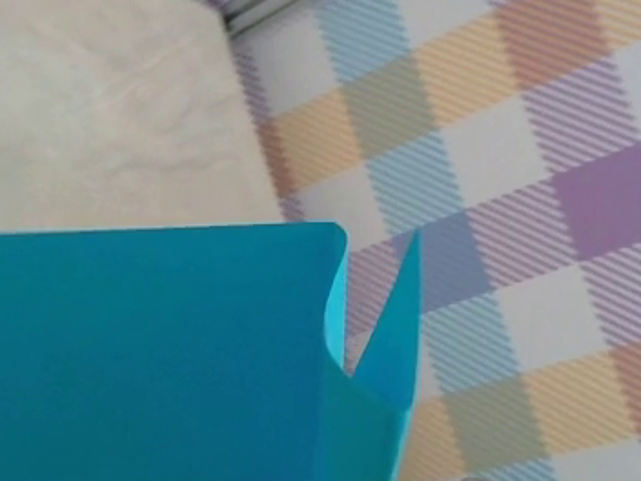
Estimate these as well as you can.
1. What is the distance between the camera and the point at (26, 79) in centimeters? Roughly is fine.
I'd estimate 49 cm.
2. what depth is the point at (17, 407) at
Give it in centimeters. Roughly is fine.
15 cm from the camera.
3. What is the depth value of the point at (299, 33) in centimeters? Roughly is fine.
That's 82 cm.
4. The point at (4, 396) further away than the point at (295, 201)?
No.
